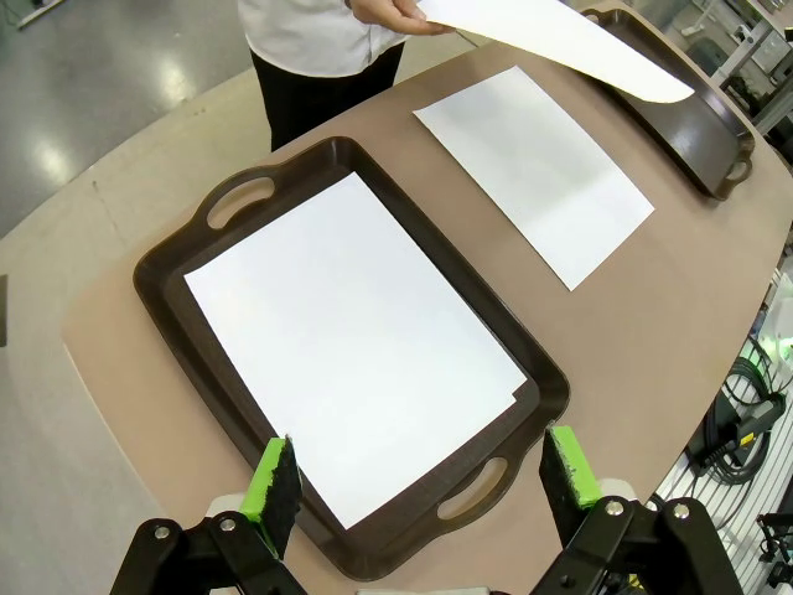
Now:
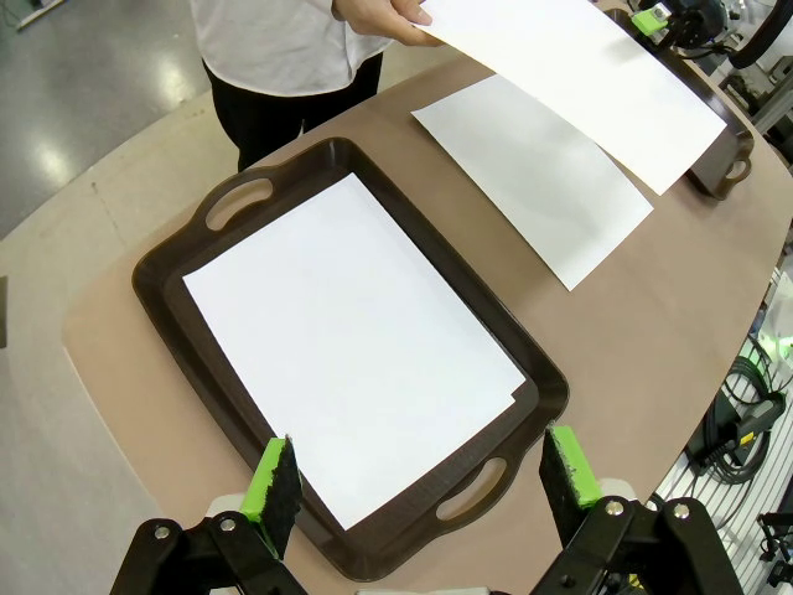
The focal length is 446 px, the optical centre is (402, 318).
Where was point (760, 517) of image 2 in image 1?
[759, 518]
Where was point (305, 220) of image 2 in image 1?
[306, 219]
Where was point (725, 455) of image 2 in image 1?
[725, 456]
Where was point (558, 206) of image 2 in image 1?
[559, 206]
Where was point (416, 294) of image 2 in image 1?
[418, 293]
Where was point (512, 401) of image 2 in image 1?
[513, 400]
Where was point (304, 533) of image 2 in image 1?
[304, 532]
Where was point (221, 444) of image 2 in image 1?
[221, 443]
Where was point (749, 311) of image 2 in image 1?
[749, 312]
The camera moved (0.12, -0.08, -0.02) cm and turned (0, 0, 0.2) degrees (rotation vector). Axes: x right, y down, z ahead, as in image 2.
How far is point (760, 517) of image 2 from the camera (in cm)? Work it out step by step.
Same point in image 1: (759, 518)
Lens distortion: too large to triangulate
Depth ≈ 58.7 cm
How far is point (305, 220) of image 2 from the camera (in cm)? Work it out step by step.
Same point in image 1: (306, 219)
Lens distortion: small
Without the rotation = (306, 219) rotated by (0, 0, -0.2) degrees = (306, 219)
Disparity in x = 306 - 305 = 1 px, too small to triangulate
Depth ≈ 46.6 cm
